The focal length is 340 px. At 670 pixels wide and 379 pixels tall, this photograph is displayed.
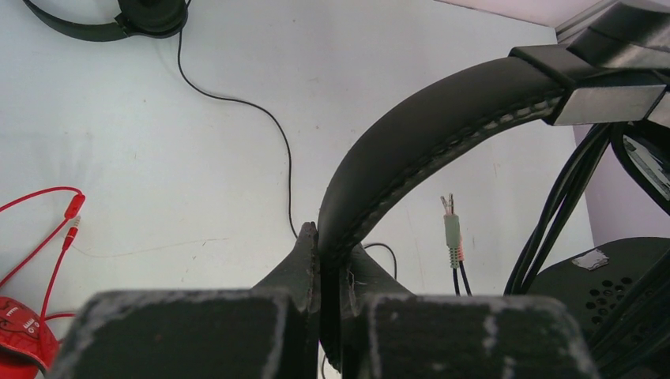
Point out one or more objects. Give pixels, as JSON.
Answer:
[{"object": "slim black headset", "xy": [142, 12]}]

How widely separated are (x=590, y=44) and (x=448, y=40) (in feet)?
1.942

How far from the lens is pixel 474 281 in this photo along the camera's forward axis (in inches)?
21.73

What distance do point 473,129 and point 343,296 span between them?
0.163 ft

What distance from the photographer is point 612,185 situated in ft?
2.255

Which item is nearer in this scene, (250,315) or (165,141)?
(250,315)

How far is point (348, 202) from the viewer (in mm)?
93

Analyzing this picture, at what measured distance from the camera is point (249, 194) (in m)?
0.430

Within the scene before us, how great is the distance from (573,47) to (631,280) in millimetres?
133

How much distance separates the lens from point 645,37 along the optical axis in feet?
0.243

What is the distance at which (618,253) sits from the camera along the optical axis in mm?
168

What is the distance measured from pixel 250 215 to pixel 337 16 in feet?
1.092

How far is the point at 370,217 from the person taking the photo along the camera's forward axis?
9.0cm

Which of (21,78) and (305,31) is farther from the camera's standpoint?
(305,31)

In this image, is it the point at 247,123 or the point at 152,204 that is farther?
the point at 247,123

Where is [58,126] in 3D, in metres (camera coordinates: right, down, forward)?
(-0.300, -0.068, 0.360)

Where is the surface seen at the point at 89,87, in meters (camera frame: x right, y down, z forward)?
(-0.278, -0.116, 0.377)

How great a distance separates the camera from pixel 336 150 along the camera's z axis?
1.597 ft
